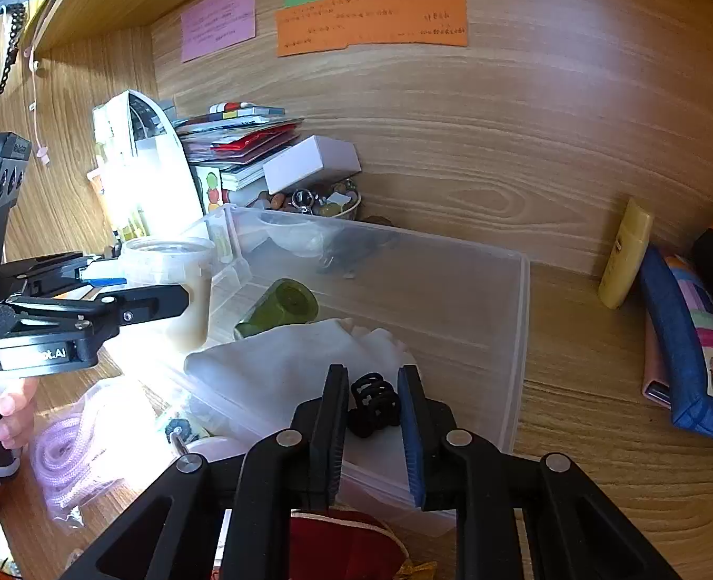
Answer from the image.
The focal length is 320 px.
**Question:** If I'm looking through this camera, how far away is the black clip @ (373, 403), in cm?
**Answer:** The black clip @ (373, 403) sits about 11.3 cm away.

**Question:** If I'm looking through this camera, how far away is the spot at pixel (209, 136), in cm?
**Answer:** The spot at pixel (209, 136) sits about 27.0 cm away.

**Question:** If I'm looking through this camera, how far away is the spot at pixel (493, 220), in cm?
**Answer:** The spot at pixel (493, 220) sits about 30.4 cm away.

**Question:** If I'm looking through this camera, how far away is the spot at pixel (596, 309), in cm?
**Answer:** The spot at pixel (596, 309) sits about 24.2 cm away.

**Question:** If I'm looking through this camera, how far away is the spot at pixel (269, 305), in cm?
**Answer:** The spot at pixel (269, 305) sits about 19.3 cm away.

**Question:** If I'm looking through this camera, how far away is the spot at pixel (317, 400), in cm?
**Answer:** The spot at pixel (317, 400) sits about 9.5 cm away.

